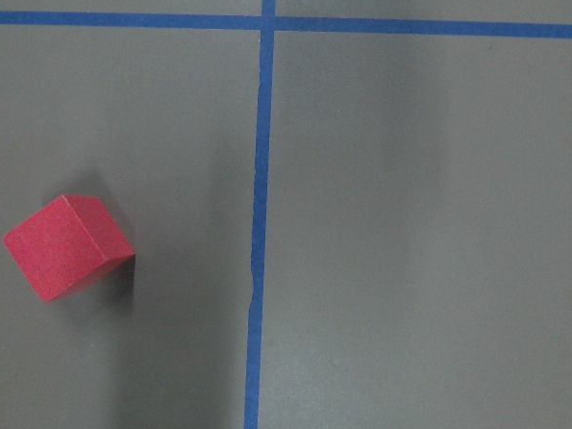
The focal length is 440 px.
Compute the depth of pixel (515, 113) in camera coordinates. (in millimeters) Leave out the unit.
323
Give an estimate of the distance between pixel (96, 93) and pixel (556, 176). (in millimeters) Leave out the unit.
344
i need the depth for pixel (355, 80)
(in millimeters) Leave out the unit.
325
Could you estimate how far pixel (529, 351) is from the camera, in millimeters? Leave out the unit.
326
